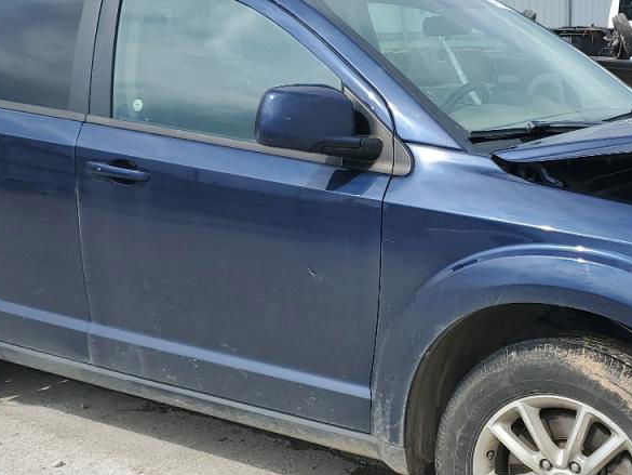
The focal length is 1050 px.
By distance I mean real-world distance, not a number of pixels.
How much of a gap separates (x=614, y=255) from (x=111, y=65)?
1.88m

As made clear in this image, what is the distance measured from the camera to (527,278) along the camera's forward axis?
277 cm

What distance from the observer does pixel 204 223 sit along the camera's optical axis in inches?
133

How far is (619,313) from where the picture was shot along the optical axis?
265 centimetres

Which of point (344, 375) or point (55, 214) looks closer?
point (344, 375)

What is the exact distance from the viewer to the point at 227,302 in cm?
338

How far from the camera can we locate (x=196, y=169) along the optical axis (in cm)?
337

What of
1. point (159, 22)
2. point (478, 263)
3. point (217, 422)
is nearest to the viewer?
point (478, 263)

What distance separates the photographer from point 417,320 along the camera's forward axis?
2981 millimetres

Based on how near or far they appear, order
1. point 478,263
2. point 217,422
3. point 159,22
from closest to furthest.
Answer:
1. point 478,263
2. point 159,22
3. point 217,422

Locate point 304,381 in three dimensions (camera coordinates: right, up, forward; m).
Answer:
(-0.04, -0.45, 3.26)

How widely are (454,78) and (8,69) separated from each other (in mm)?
1674

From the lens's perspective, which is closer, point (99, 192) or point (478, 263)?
point (478, 263)

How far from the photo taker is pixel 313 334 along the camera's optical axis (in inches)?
127

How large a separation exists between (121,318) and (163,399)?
1.04 feet

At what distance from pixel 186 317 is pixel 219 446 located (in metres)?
0.82

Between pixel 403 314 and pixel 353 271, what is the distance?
204mm

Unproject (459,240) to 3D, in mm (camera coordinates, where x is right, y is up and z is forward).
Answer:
(398, -9, 2900)

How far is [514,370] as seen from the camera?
9.27 ft

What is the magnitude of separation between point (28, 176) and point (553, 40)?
6.83ft

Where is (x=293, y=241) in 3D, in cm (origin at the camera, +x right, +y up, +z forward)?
(-7, -1, 320)

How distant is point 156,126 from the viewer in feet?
11.6
